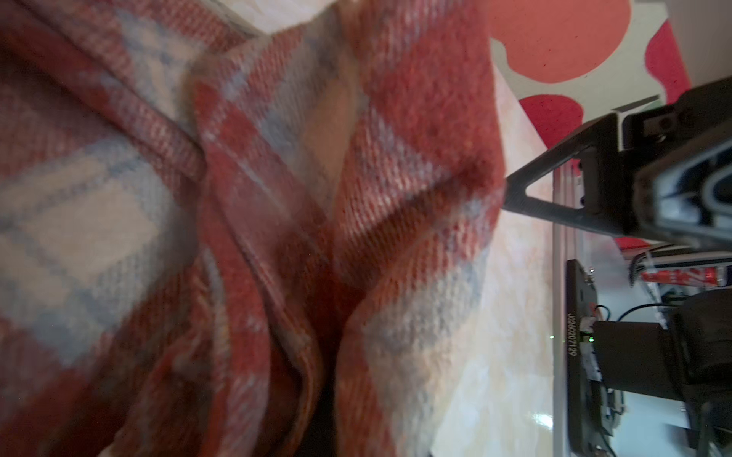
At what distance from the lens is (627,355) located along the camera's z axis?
0.247 metres

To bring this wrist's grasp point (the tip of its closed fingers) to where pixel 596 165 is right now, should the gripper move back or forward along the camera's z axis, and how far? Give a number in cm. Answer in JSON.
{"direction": "forward", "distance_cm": 4.3}

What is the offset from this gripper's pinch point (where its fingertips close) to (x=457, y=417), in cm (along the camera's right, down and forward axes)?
(5.7, 5.9, 6.0)

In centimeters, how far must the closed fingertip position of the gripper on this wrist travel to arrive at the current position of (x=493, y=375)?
14.1

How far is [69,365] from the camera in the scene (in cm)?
6.8

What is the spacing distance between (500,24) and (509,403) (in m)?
0.437

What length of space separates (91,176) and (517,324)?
276mm

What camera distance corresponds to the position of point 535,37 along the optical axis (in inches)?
14.12

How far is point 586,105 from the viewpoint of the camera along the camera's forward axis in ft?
1.275

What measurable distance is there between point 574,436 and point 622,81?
42.1 cm

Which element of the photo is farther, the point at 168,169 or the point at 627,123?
the point at 627,123

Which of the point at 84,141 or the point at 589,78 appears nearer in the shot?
the point at 84,141

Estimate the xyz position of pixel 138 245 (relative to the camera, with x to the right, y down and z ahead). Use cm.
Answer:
(-7.0, 0.6, 7.9)

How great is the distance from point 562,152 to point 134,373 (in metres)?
0.205

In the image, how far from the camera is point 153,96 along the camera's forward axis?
0.076 meters

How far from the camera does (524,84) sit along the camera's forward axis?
1.320 ft

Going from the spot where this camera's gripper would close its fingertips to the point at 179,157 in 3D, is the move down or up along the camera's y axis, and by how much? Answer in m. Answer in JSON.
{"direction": "up", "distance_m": 0.070}

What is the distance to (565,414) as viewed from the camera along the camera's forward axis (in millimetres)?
236

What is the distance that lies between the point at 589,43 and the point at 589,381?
39.2 cm

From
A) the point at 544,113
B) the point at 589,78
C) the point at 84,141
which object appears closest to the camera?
the point at 84,141

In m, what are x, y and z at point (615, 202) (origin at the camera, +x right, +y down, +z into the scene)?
(0.137, -0.011, 0.138)

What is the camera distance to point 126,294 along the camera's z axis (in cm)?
7.7

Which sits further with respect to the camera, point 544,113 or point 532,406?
point 544,113

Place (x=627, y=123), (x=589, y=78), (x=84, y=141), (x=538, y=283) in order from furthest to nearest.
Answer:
1. (x=589, y=78)
2. (x=538, y=283)
3. (x=627, y=123)
4. (x=84, y=141)

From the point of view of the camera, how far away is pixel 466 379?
167 mm

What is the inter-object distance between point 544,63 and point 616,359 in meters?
0.367

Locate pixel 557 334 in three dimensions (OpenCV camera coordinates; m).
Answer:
(0.203, 0.107, 0.266)
